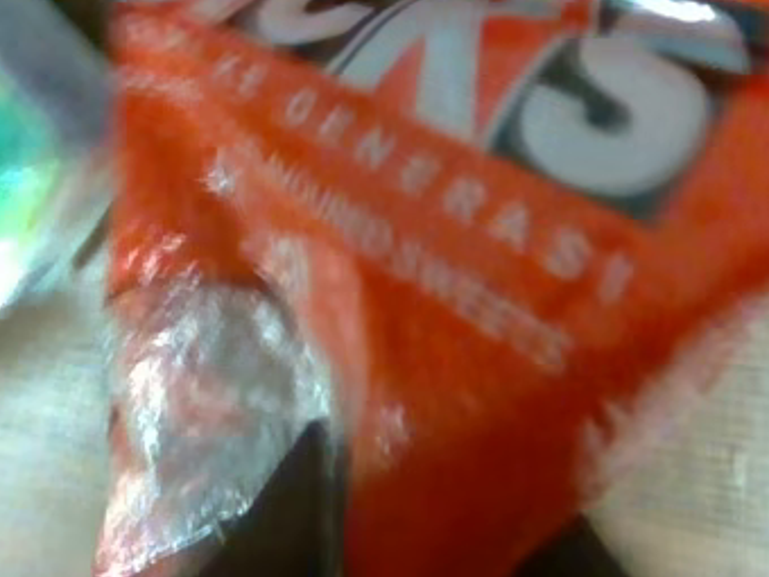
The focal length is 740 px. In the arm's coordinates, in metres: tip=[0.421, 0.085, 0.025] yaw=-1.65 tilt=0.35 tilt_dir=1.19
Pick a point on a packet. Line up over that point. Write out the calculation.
Packet: at (580, 46)
Where the gripper would land: (474, 336)
Offset right in the picture ≈ 0.016 m
Offset up in the picture ≈ 0.050 m
Picture right, in the arm's axes = (cos(yaw), sin(yaw)) = (cos(-1.65), sin(-1.65)) = (-0.079, -0.997)
Picture up, in the arm's axes = (-sin(yaw), cos(yaw)) = (0.997, -0.079)
Move = offset right × picture right + offset up × picture up = 0.016 × (-0.079, -0.997) + 0.050 × (0.997, -0.079) = (0.049, -0.020) m
Goal = tip + move = (0.421, 0.085) + (0.049, -0.020) = (0.470, 0.065) m
Length of the move = √(0.049² + (-0.020)²) = 0.053 m
Lined up already (within 0.02 m)? 0.053 ≥ 0.02, so no
